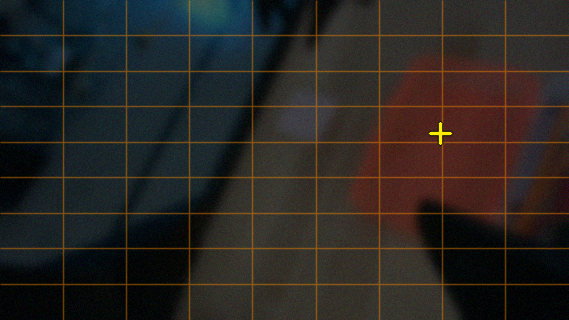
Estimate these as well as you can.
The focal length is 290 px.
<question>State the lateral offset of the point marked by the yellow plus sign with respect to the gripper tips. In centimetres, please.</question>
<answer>17.6 centimetres to the right</answer>
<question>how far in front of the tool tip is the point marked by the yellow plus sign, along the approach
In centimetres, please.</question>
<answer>24.4 centimetres</answer>
